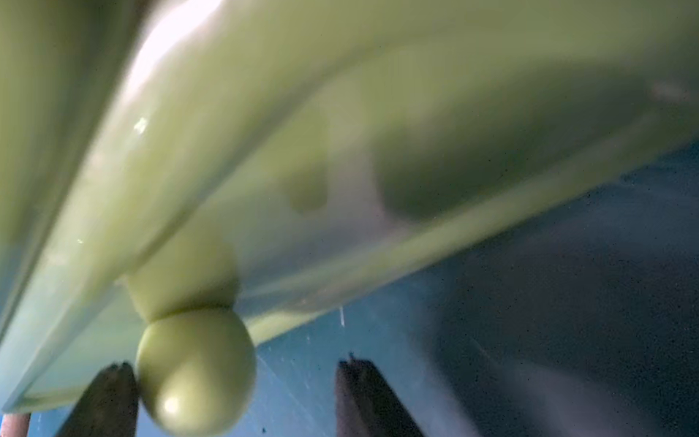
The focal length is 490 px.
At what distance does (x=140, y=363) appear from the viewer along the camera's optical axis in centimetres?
9.4

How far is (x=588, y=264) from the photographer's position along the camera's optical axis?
8.8 centimetres

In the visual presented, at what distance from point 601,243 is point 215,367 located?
6.5cm

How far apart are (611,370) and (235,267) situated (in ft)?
0.185

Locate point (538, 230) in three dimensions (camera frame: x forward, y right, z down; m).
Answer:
(0.093, 0.029, 0.001)

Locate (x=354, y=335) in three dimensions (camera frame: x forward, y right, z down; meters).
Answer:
(0.125, 0.000, 0.024)

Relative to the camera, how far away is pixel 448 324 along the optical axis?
10.6 cm

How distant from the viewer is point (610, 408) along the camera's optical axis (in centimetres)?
8.8

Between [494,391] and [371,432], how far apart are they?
2.6 cm

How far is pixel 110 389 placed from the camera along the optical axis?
0.268 feet

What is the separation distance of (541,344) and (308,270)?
3.8 centimetres

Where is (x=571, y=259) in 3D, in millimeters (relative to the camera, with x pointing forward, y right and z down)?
(89, 32, 5)

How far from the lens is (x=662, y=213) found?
0.265 feet

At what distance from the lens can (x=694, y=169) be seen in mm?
78

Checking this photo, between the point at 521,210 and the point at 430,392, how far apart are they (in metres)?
0.040

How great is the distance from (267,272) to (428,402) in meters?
0.041

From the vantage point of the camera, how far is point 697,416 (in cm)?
8.1

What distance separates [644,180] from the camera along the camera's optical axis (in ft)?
0.268
